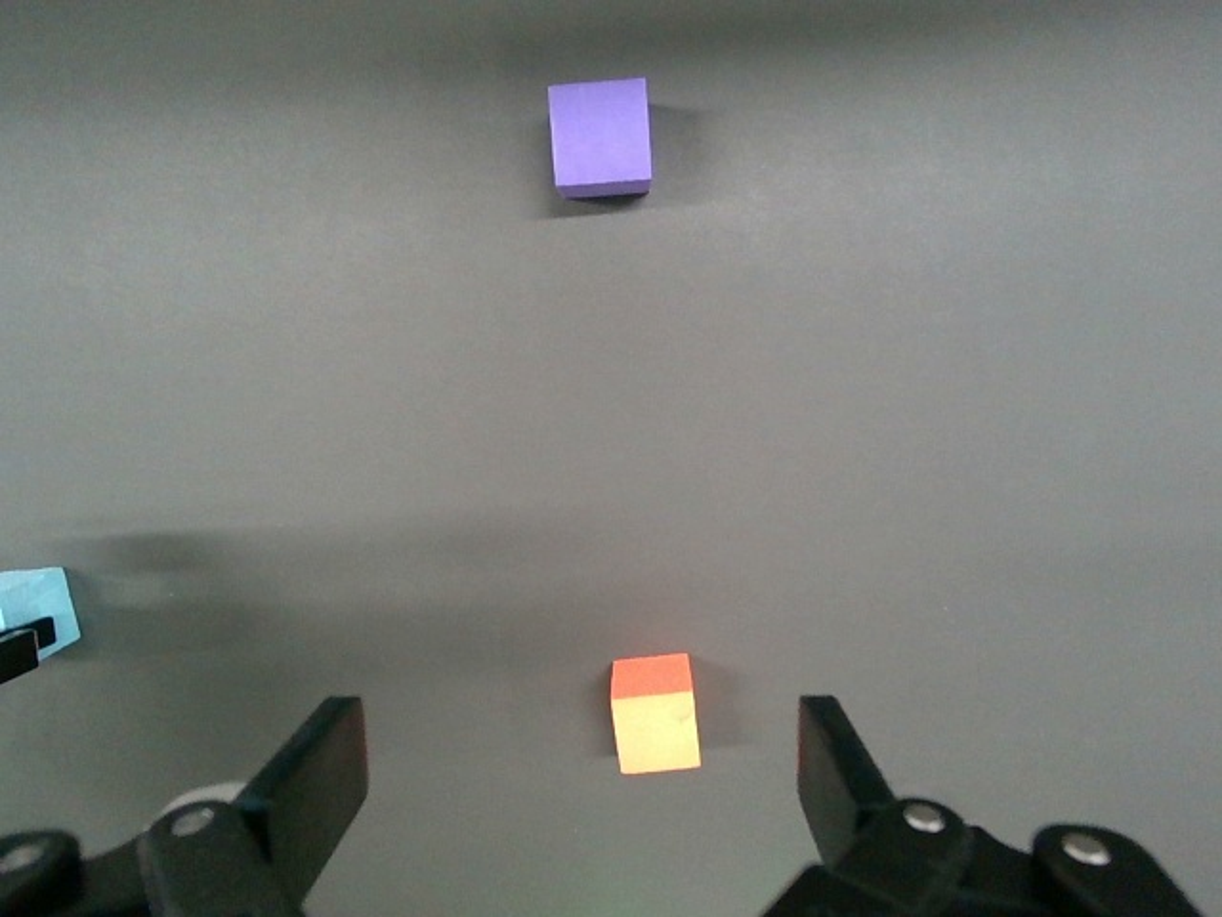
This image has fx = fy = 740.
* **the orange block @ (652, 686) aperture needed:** 6 centimeters
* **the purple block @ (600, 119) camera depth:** 45 centimeters
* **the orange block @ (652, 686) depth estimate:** 55 centimeters
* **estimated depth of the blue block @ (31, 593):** 56 centimeters
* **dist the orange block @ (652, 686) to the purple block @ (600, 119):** 39 centimeters
